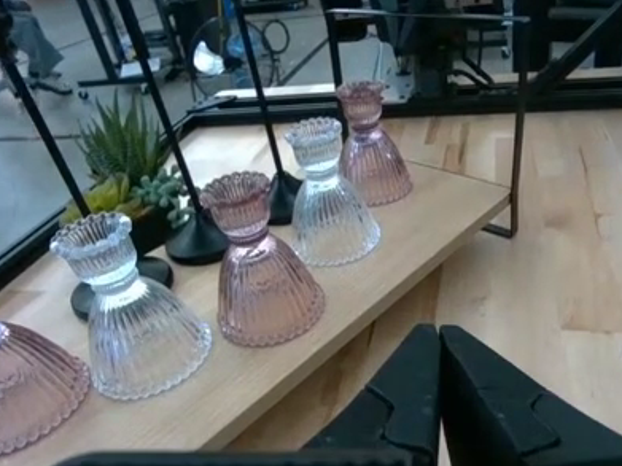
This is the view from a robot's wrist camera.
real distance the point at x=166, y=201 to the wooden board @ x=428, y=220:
23.2 centimetres.
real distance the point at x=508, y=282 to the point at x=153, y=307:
25.9 centimetres.
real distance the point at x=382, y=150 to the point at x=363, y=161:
1.9 centimetres.
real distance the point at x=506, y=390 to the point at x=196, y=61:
369.5 centimetres.
